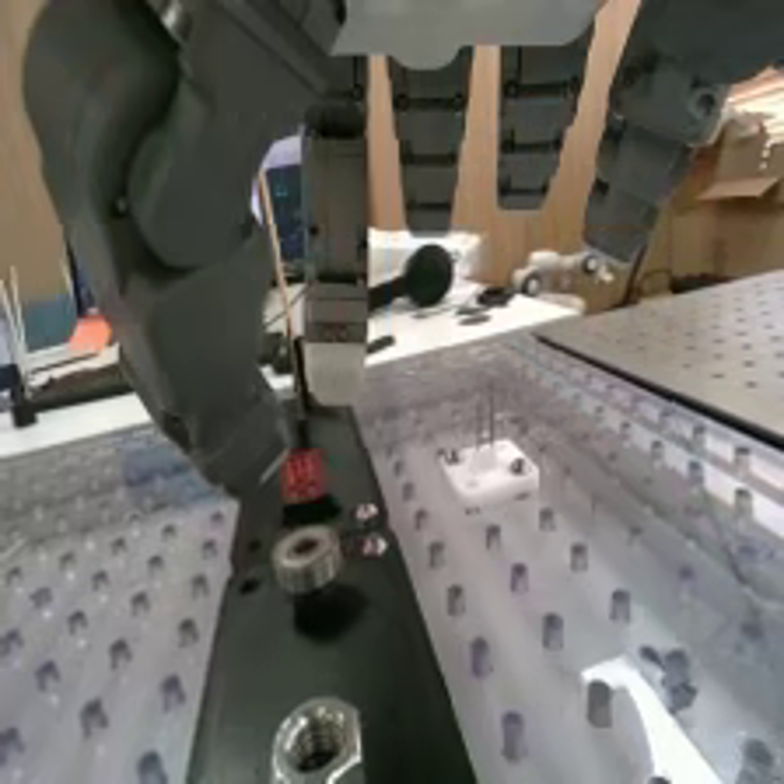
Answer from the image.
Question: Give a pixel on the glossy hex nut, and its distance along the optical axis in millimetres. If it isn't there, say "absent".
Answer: [320, 743], 105 millimetres

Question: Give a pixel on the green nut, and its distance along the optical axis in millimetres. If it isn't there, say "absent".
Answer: absent

